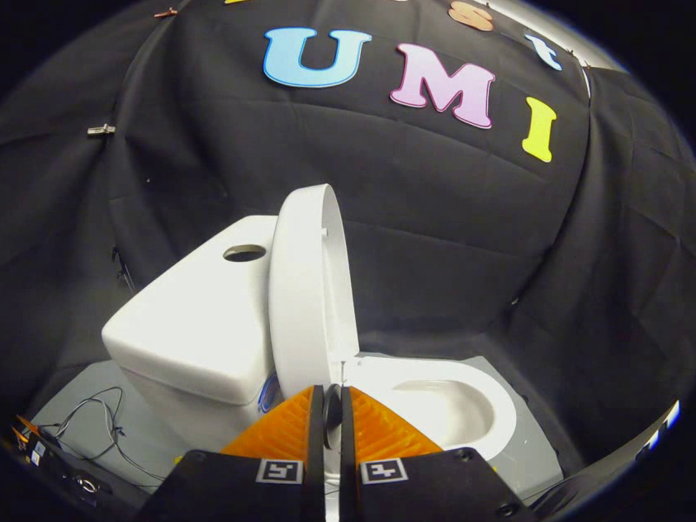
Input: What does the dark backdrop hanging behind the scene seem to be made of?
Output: Fabric
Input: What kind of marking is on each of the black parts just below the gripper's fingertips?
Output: A black-and-white square tag
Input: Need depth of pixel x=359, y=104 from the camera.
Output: It's about 0.67 meters away.
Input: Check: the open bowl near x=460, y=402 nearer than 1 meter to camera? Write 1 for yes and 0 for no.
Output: 1
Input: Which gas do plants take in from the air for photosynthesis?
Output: Carbon dioxide
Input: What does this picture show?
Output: A gripper with orange fingers is in front of a white toilet with its lid raised, set against a black backdrop decorated with colourful letters.
